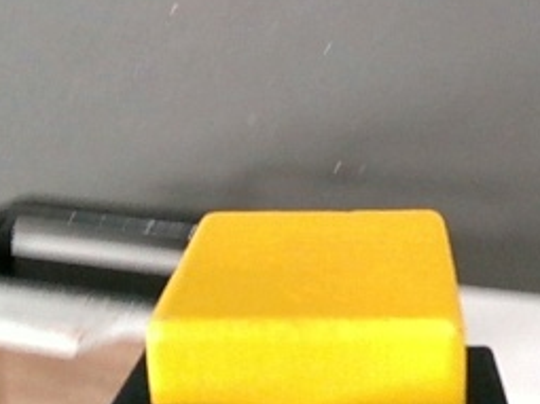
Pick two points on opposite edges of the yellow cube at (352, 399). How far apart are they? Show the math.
Physical size ≈ 4.9 cm
Edge pixels: (151, 399), (464, 399)
Size in the image = 464 − 151 = 313 px
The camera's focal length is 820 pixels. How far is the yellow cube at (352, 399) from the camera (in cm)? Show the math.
Distance = focal length × physical size ÷ size in the image = 820 × 4.9 ÷ 313 = 12.8 cm
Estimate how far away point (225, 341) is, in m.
0.124
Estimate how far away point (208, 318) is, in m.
0.126
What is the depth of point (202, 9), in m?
0.456
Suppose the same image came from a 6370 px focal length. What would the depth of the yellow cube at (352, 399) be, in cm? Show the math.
Distance = focal length × physical size ÷ size in the image = 6370 × 4.9 ÷ 313 = 99.7 cm
